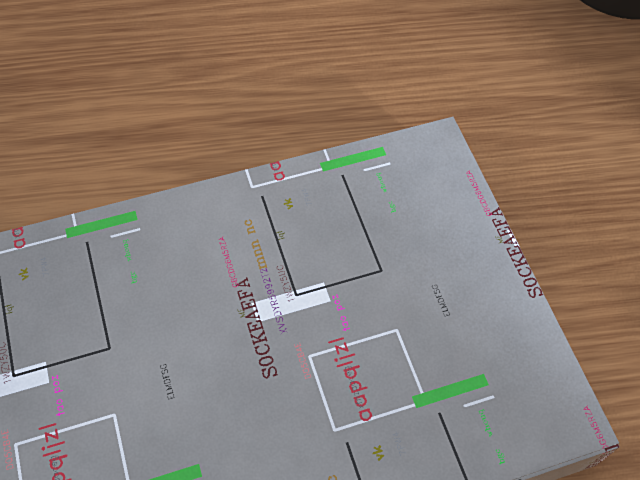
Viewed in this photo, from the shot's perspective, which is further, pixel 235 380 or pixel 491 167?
pixel 491 167

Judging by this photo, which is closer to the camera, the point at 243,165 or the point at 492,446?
the point at 492,446

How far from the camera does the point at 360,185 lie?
0.948 ft

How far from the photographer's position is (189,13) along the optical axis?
361 mm

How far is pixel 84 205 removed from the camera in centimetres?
31.1

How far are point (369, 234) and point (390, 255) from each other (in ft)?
0.035

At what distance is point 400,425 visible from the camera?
246 mm

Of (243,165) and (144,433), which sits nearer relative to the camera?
(144,433)

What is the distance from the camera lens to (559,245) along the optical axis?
30.6 centimetres

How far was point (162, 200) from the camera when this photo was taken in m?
0.284

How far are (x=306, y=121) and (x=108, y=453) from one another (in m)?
0.156

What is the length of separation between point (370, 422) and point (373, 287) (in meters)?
0.046

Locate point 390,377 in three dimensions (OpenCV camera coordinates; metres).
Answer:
(0.022, 0.043, 0.254)

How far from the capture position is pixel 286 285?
0.882 ft

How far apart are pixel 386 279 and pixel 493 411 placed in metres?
0.055

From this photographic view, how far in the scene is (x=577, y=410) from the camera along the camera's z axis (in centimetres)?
25.0

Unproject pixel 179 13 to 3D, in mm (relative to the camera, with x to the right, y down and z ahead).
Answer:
(-63, -101, 361)

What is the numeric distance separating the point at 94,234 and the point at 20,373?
0.053 metres

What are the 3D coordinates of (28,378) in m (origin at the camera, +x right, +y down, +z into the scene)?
(-0.091, 0.043, 0.251)

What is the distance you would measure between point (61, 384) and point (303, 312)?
7.9 centimetres

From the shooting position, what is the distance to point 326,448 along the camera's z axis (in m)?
0.242
